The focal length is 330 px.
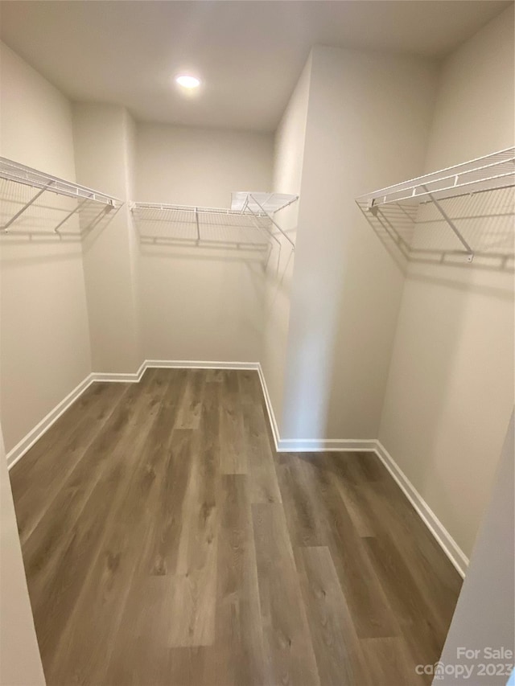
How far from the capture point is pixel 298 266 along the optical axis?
2072 mm

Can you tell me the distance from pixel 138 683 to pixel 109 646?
0.17 metres

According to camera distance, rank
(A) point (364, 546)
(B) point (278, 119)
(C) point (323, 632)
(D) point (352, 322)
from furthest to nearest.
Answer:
1. (B) point (278, 119)
2. (D) point (352, 322)
3. (A) point (364, 546)
4. (C) point (323, 632)

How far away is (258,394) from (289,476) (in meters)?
1.20

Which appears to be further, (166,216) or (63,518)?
(166,216)

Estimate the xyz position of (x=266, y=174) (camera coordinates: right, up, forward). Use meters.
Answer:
(0.09, 1.69, 3.33)

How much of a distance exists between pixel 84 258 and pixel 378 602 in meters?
3.23

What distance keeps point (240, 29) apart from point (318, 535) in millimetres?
2584

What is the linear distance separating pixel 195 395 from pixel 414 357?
196 cm

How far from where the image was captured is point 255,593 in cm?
143

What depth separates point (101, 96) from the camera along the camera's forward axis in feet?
8.45

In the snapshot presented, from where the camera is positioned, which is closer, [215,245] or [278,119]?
[278,119]

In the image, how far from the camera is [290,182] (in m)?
2.28

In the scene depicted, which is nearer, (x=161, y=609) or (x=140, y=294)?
(x=161, y=609)

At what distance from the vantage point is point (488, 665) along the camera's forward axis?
0.70 metres

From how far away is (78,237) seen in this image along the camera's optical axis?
2.92m

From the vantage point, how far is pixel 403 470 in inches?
83.7

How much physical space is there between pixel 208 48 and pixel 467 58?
1343 millimetres

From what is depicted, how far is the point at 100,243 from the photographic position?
3002 millimetres

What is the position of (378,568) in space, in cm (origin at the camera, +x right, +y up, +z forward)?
(57, -106, 157)

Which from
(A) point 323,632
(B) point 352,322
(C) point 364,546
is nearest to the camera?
(A) point 323,632

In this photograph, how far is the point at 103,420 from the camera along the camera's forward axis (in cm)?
269

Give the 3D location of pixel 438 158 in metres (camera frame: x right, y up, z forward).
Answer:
(1.00, 1.02, 1.85)
